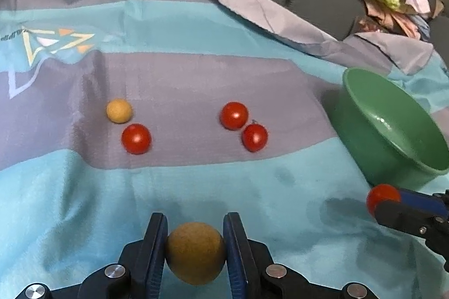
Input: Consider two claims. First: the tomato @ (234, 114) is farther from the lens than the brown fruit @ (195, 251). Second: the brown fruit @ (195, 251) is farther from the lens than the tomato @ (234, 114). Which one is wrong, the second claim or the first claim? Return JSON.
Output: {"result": "the second claim"}
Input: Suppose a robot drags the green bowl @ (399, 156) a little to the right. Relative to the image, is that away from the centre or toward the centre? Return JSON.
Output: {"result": "away from the centre"}
